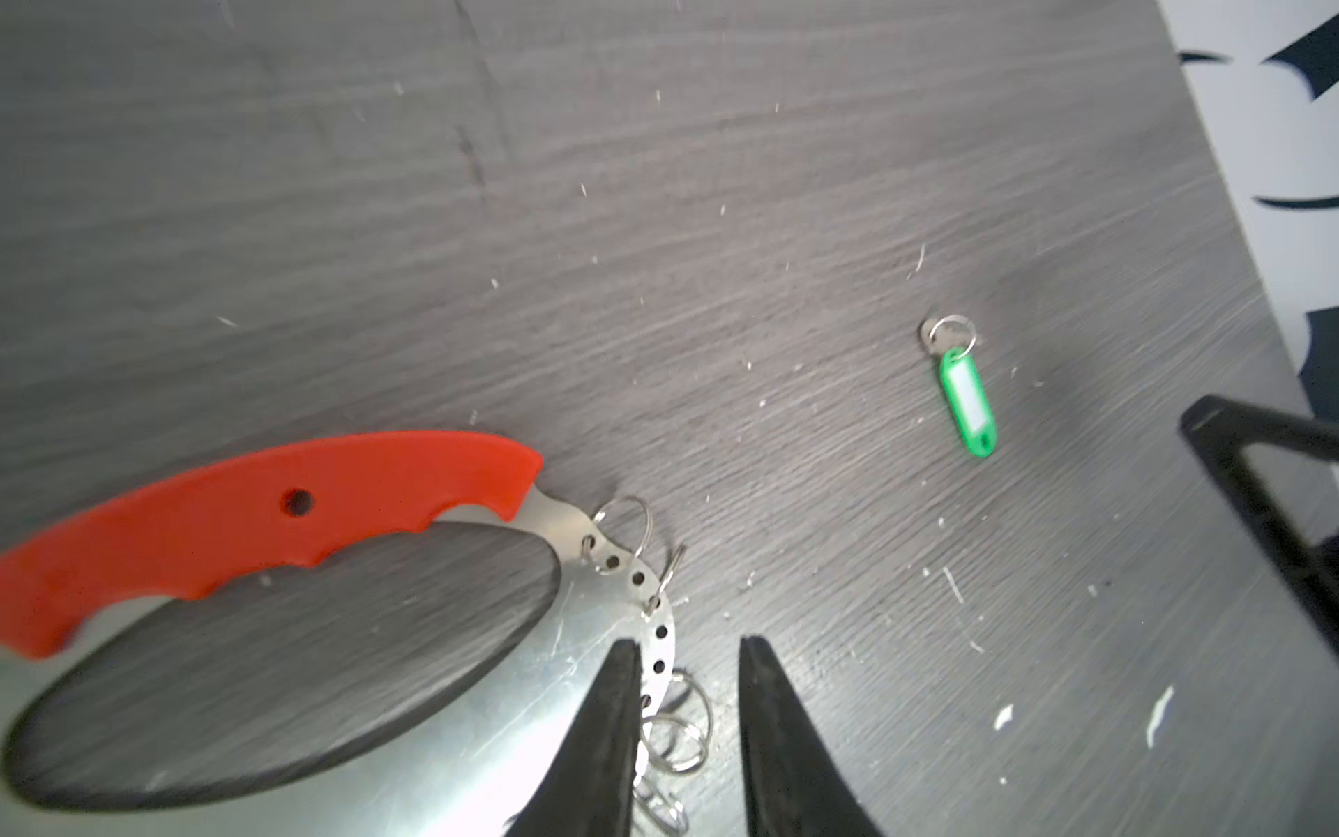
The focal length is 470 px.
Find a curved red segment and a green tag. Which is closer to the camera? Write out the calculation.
Curved red segment: pixel (276, 507), depth: about 11.6 cm
Green tag: pixel (964, 390), depth: about 21.0 cm
Comparison: 11.6 < 21.0
Answer: curved red segment
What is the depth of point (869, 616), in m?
0.180
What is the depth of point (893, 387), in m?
0.201
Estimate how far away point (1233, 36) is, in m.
0.367
